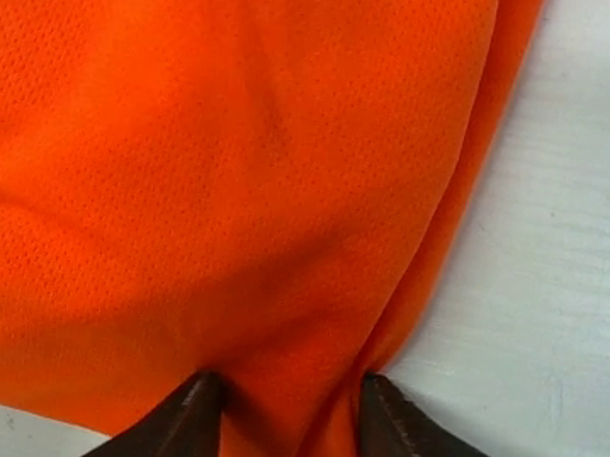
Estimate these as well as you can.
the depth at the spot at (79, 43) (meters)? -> 0.139 meters
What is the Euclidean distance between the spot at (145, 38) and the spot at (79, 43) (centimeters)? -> 1.6 centimeters
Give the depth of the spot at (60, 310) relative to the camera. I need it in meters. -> 0.137 meters
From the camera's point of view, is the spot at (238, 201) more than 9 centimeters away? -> yes
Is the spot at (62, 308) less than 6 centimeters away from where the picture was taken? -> no
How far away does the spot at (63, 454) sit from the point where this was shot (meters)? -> 0.172 meters
